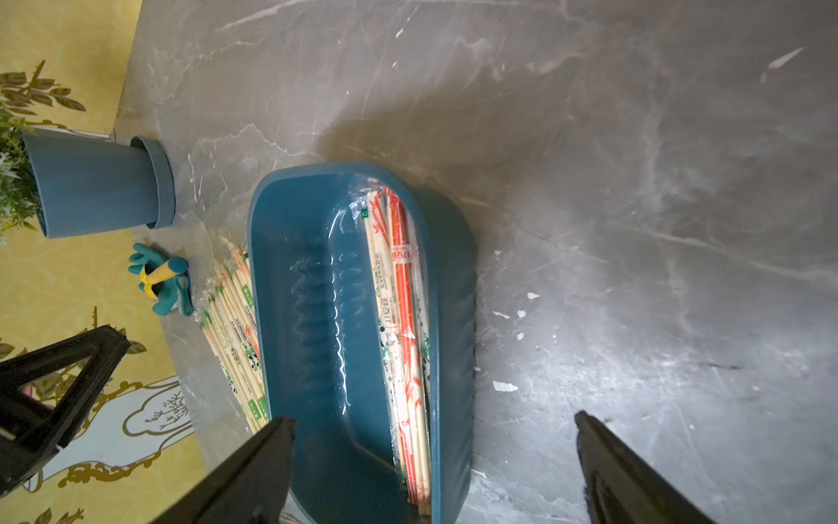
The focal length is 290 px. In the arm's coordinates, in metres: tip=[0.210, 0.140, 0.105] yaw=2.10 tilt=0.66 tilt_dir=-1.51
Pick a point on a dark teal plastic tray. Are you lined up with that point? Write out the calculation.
Dark teal plastic tray: pixel (310, 257)
Spot straight below the gripper: (522, 325)
Error right in the image ≈ -0.170 m
Error up in the image ≈ 0.025 m
Image right, in the arm's axes = (cos(yaw), sin(yaw)) = (cos(2.10), sin(2.10)) = (-0.505, 0.863)
Image up, in the arm's axes = (-sin(yaw), cos(yaw)) = (-0.863, -0.505)
Move = error right * image right + error up * image up = -0.170 * (-0.505, 0.863) + 0.025 * (-0.863, -0.505) = (0.064, -0.159) m
Target = tip + move = (0.210, 0.140) + (0.064, -0.159) = (0.274, -0.019) m
Length of the move = sqrt(0.064^2 + (-0.159)^2) = 0.171 m
Lined up (within 0.02 m)? 0.171 >= 0.02, so no
